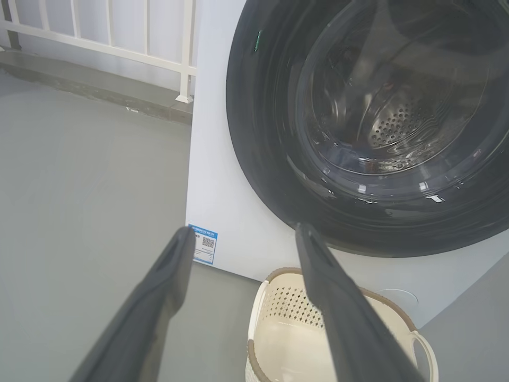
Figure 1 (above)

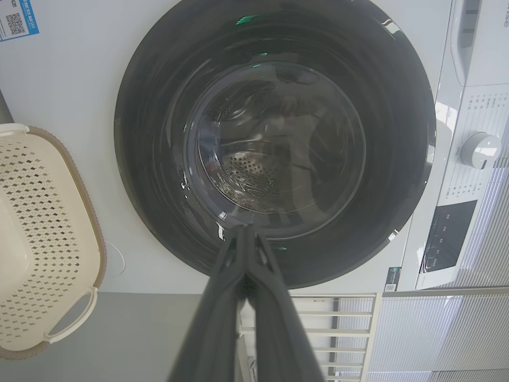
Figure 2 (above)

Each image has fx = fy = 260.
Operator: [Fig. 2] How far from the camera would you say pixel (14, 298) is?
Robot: Roughly 39.8 centimeters.
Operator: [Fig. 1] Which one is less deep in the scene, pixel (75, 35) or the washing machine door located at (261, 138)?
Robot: The washing machine door located at (261, 138).
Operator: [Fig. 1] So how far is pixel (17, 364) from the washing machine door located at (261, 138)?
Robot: Roughly 51.1 centimeters.
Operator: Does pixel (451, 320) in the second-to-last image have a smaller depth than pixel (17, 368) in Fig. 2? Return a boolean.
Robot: False
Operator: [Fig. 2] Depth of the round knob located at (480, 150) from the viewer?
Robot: Roughly 36.9 centimeters.
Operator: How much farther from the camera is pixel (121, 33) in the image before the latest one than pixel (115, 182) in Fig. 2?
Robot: 57.6 centimeters.
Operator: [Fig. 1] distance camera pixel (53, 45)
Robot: Roughly 116.4 centimeters.
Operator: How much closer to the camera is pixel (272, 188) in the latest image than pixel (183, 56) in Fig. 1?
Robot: 56.8 centimeters.
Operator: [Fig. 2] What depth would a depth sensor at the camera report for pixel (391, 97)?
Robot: Roughly 32.6 centimeters.
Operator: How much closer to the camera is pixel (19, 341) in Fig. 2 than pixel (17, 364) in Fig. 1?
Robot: 5.1 centimeters.
